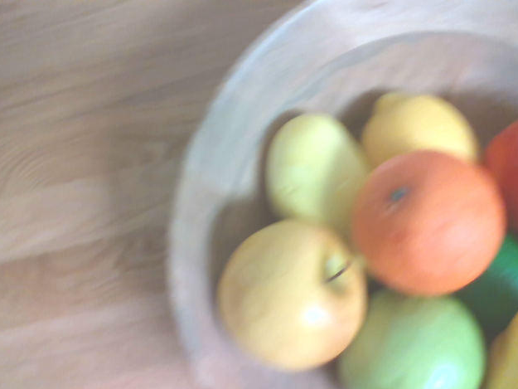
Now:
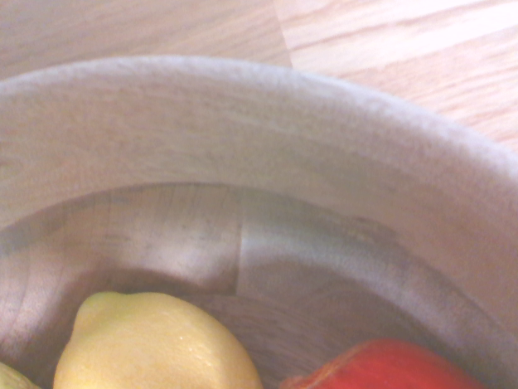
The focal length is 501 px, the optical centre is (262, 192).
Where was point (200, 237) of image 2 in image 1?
[441, 71]
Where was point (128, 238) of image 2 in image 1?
[404, 67]
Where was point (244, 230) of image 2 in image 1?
[467, 67]
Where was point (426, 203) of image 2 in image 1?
out of view
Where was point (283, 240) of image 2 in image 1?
[487, 73]
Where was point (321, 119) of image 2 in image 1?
out of view
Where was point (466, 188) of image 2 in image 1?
out of view
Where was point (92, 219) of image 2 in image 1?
[394, 51]
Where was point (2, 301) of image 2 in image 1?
[330, 96]
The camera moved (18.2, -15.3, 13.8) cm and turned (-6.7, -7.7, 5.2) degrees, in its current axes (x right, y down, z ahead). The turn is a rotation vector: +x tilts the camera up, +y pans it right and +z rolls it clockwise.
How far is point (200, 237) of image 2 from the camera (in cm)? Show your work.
Match in image 1: (441, 71)
Lens distortion: small
Without the rotation = (441, 71) rotated by (6.7, 7.7, -5.2) degrees = (514, -23)
Parallax in x = 514 - 200 = 314 px
Pixels from centre = 514 - 262 = 252 px
Depth = (focal length × move right - pixels from centre × move ahead) / parallax = (501 × 18.2 - 252 × 13.8) / 314 = (9118.2 - 3477.6) / 314 = 5640.6 / 314 = 18.0 cm
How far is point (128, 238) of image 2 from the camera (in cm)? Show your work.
Match in image 1: (404, 67)
Lens distortion: small
Without the rotation = (404, 67) rotated by (6.7, 7.7, -5.2) degrees = (471, -22)
Parallax in x = 471 - 128 = 343 px
Pixels from centre = 471 - 262 = 209 px
Depth = (focal length × move right - pixels from centre × move ahead) / parallax = (501 × 18.2 - 209 × 13.8) / 343 = (9118.2 - 2884.2) / 343 = 6234 / 343 = 18.2 cm
